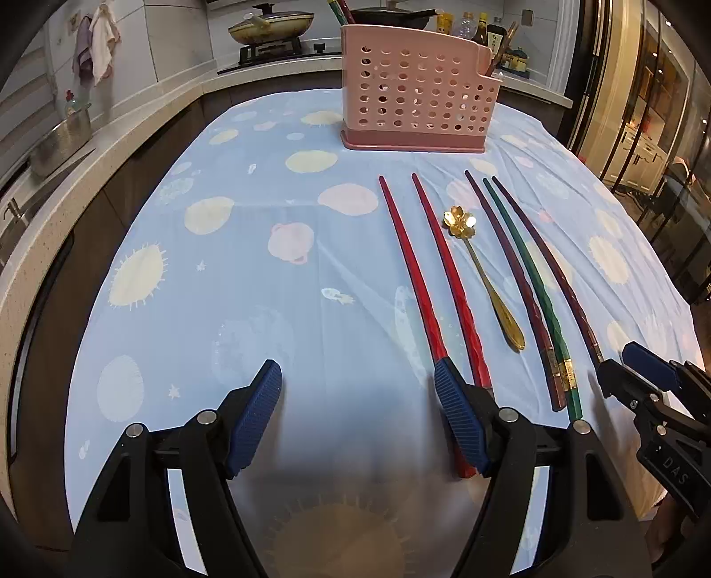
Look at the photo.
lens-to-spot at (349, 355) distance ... 14.3 centimeters
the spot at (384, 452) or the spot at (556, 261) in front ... The spot at (384, 452)
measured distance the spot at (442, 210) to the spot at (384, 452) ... 18.5 centimeters
